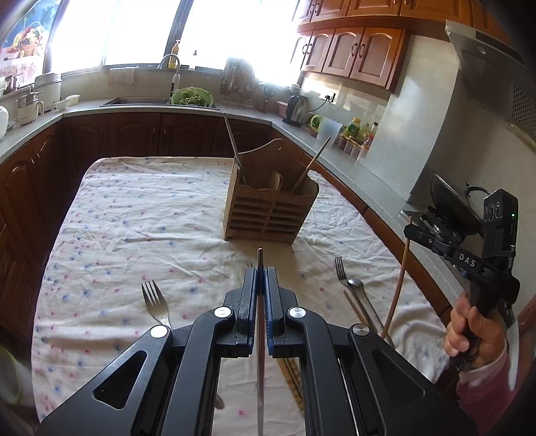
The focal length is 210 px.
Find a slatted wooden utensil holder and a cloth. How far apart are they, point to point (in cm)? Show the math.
Slatted wooden utensil holder: pixel (263, 212), depth ~ 35.6 cm
Cloth: pixel (142, 218), depth ~ 35.5 cm
Difference across the image ~ 23.2 cm
Depth difference = 35.6 - 35.5 = 0.1 cm
Straight-line distance = sqrt(difference across the image**2 + depth difference**2) = sqrt(23.2**2 + 0.1**2) = 23.2 cm
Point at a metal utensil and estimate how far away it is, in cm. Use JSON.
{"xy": [155, 302], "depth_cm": 24.0}
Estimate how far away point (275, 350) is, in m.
0.06
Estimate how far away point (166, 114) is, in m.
1.02
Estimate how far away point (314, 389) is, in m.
0.04
